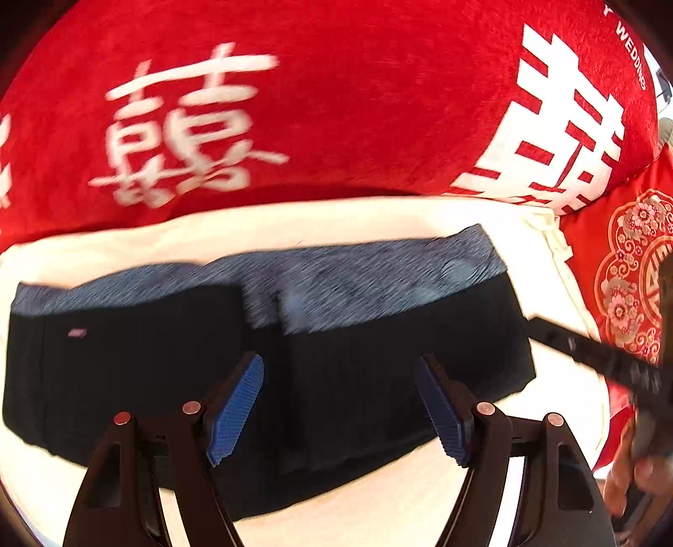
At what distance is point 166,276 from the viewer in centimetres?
18.9

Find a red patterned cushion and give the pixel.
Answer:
(631, 273)

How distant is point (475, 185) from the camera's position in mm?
262

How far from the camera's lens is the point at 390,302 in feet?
0.670

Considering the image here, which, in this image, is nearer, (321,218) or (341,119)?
(341,119)

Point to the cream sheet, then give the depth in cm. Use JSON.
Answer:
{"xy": [295, 222], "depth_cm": 25.0}

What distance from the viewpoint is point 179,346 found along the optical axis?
0.179 meters

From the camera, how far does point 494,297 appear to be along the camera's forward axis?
215 mm

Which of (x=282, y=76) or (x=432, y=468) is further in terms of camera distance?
(x=432, y=468)

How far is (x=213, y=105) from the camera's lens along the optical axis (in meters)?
0.135

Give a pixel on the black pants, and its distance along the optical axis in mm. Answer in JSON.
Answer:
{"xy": [160, 362], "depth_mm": 171}

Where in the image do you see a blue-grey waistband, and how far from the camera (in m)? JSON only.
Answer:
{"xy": [379, 277], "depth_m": 0.211}

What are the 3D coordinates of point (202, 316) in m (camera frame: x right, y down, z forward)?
(-0.109, 0.024, 0.190)

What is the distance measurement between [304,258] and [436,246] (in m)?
0.122

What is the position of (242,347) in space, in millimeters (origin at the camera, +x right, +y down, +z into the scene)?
(-74, 47, 190)

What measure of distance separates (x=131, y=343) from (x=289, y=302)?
14.8 cm

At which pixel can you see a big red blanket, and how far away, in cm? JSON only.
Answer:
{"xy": [337, 104], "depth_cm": 15.8}

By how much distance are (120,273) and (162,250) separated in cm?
5.9

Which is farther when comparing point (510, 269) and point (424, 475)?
point (510, 269)

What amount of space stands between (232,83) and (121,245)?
21.4cm

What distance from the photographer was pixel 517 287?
27.9cm

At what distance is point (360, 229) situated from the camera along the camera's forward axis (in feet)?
0.853
